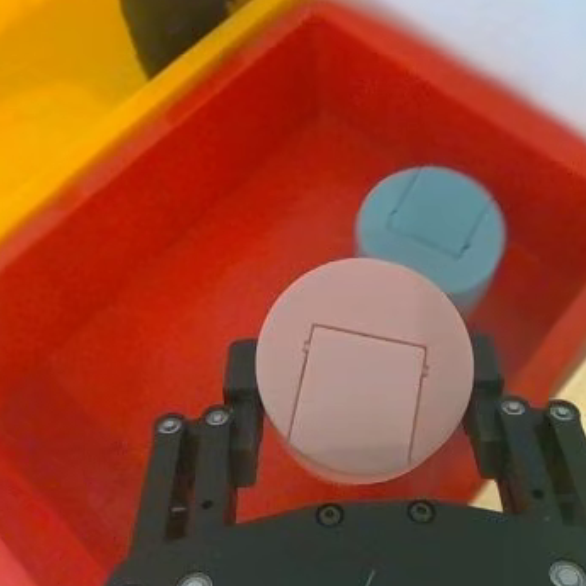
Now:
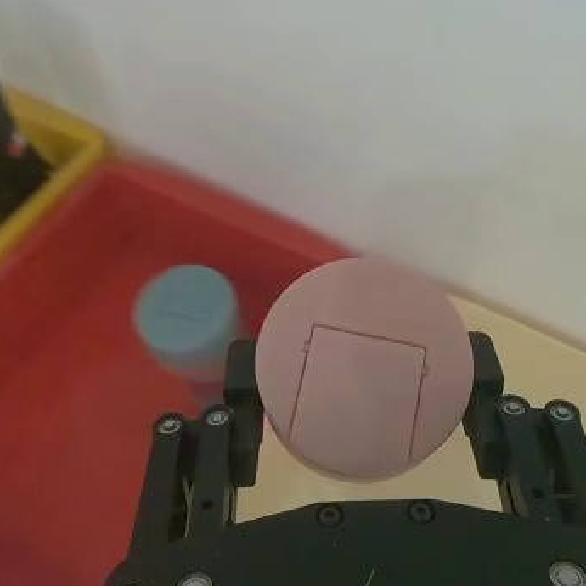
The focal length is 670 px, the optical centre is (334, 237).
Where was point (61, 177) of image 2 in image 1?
[245, 14]
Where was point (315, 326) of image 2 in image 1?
moved
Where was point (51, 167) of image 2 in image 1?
out of view
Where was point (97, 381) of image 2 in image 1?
[258, 291]
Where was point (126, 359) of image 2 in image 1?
[297, 269]
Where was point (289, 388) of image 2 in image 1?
moved
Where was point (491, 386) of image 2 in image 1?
on the gripper
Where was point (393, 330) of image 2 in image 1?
moved
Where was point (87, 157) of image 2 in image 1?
out of view
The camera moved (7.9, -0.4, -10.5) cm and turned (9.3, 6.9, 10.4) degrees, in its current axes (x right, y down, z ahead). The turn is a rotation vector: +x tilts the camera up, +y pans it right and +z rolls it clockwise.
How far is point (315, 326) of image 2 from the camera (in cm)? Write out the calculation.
In image 1: it moved, so can't triangulate
Estimated depth ~ 15.6 cm
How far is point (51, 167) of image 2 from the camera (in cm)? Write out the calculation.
In image 1: out of view, so can't triangulate
Estimated depth ~ 42.3 cm
